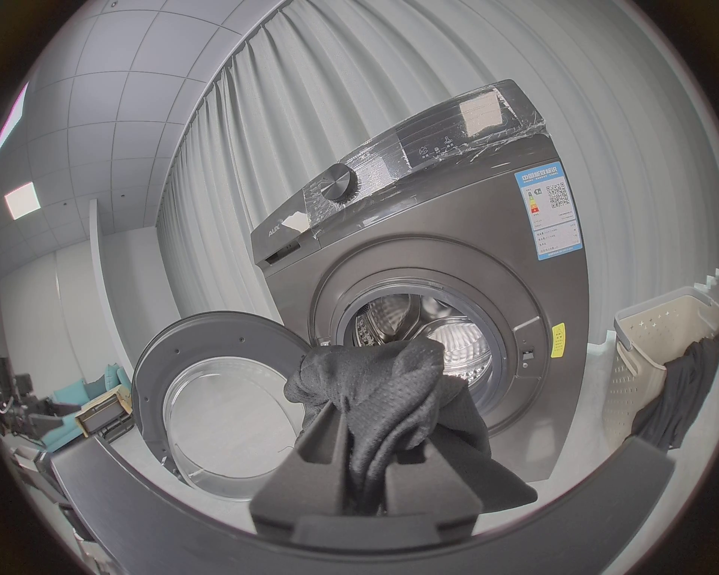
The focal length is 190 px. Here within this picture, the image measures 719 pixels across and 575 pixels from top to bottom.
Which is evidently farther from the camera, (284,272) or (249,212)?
(249,212)

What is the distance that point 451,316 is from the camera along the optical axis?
0.559 m

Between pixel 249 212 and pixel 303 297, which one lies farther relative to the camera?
pixel 249 212

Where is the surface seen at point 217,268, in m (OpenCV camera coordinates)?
(-1.310, -0.168, 1.530)

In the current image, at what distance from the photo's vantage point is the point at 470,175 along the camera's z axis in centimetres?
20.0

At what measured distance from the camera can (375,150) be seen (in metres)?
0.249

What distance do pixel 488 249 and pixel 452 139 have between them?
0.148 meters

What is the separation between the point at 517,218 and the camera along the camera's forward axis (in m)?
0.190

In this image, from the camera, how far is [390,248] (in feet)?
0.955

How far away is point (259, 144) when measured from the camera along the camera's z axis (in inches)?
38.11

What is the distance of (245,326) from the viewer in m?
0.339

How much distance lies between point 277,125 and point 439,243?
4.083 ft

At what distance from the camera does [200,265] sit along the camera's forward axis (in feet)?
5.588

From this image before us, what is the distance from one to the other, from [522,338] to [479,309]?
85 mm

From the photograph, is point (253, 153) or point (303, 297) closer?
point (303, 297)

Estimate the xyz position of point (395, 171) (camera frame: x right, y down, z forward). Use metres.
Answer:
(0.047, -0.156, 0.238)

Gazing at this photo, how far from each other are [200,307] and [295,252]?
247.0 centimetres
